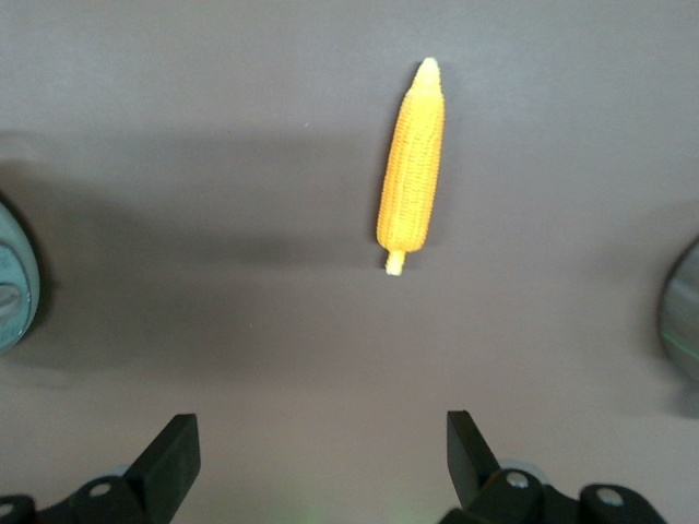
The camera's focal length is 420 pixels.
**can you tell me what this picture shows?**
a yellow ear of corn lies on a plain grey surface, with two black gripper fingers at the bottom and part of a rounded object at each side.

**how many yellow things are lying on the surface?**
just one

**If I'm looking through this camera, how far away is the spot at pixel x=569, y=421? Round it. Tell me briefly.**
It's 53 centimetres away.

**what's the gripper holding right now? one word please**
nothing

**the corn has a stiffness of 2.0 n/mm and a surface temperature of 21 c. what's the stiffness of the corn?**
2.0 n/mm

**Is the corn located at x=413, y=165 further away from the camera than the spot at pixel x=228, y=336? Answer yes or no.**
No

